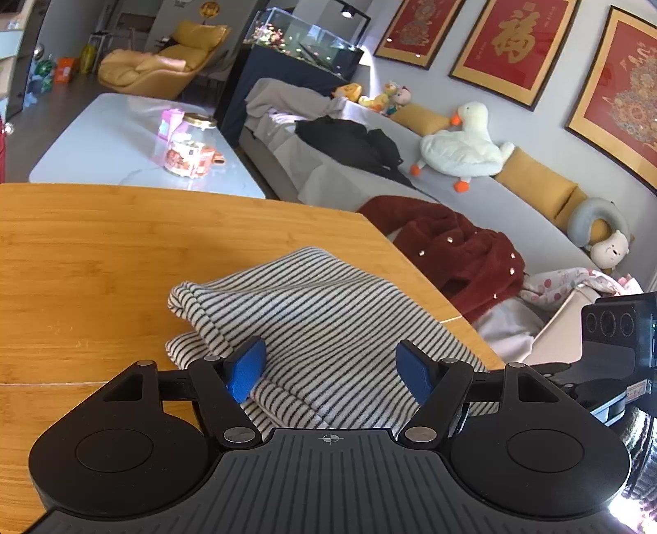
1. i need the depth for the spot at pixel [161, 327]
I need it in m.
0.193 m
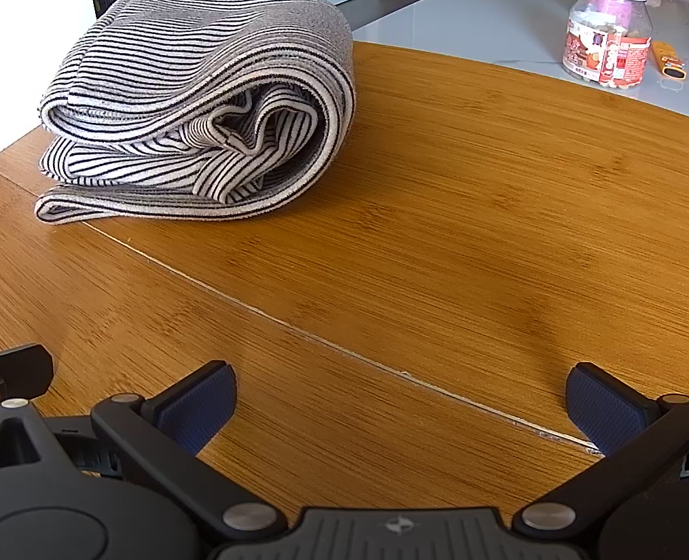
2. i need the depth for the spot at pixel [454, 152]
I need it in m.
0.252 m
